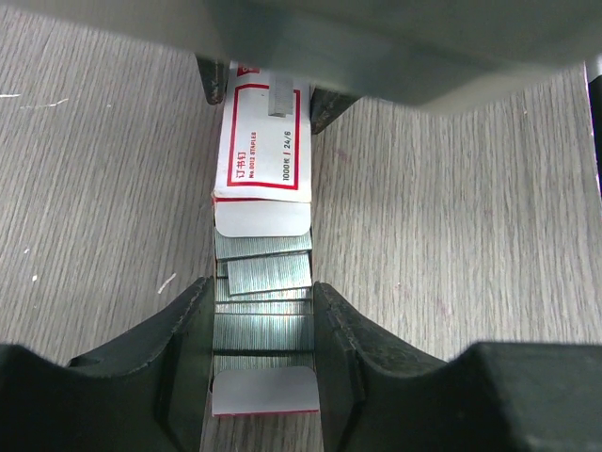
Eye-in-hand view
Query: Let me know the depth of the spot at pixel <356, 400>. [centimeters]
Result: 6.5 centimetres
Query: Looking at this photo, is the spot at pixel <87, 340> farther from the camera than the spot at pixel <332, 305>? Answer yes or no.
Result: yes
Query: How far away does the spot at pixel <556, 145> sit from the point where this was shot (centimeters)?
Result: 19.0 centimetres
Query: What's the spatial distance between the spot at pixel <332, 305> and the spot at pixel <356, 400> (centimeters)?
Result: 4.0 centimetres
